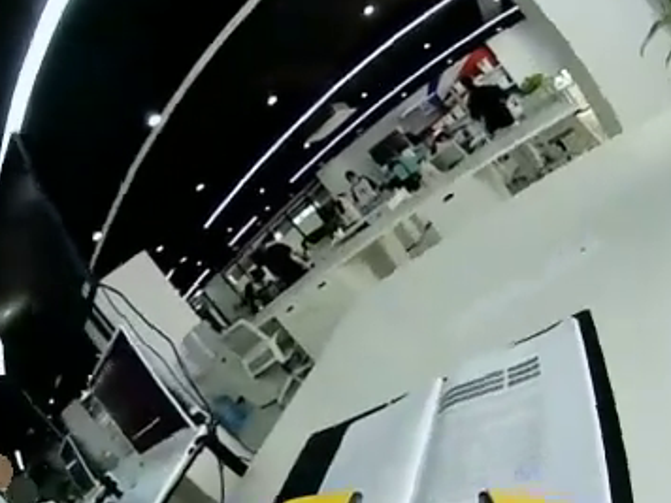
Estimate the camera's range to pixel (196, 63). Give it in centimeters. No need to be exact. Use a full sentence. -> The distance between the lens and pixel (196, 63) is 269 centimeters.
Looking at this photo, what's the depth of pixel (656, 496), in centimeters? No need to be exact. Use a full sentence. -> Along the camera's viewing axis, pixel (656, 496) is 15 centimeters out.
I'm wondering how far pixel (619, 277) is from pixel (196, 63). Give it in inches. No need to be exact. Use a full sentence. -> In the real scene, pixel (196, 63) and pixel (619, 277) are separated by 122 inches, point to point.
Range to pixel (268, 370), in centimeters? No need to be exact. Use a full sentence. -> The distance between the lens and pixel (268, 370) is 339 centimeters.
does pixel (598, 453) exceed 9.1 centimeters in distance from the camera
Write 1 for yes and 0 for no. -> 1
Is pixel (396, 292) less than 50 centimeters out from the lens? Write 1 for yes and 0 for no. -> 0
